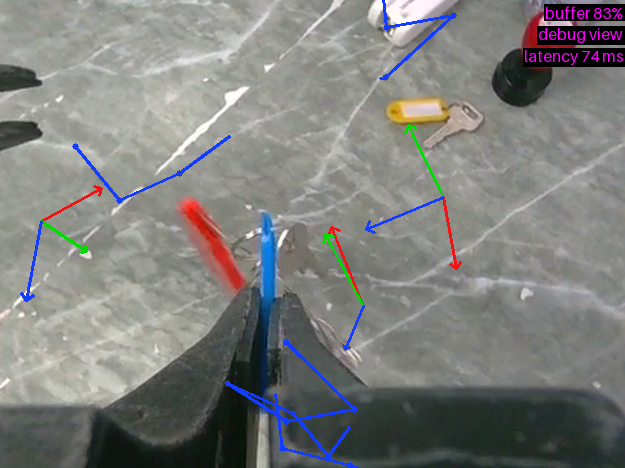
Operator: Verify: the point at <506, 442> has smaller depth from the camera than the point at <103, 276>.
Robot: Yes
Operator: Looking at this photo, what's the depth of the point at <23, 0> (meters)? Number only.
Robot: 0.483
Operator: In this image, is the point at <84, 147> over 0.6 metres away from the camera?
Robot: No
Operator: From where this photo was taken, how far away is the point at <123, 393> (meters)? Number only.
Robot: 0.401
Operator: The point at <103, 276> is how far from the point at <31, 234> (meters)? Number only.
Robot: 0.063
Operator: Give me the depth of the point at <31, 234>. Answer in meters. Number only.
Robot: 0.429
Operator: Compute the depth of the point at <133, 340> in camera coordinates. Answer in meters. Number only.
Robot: 0.411
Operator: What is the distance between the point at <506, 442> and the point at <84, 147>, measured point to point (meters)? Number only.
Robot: 0.462
